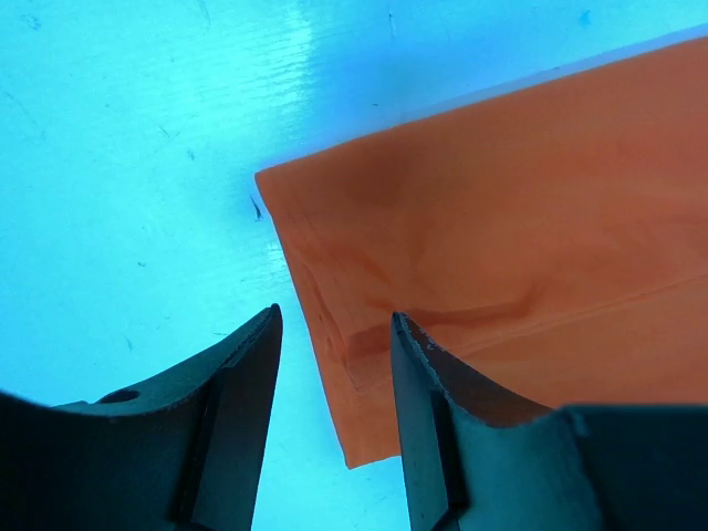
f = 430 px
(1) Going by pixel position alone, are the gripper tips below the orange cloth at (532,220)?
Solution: yes
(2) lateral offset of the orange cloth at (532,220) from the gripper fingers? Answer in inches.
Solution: right 3.9
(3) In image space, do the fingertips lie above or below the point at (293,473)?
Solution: above
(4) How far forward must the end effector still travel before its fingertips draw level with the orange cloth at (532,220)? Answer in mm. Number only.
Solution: 82
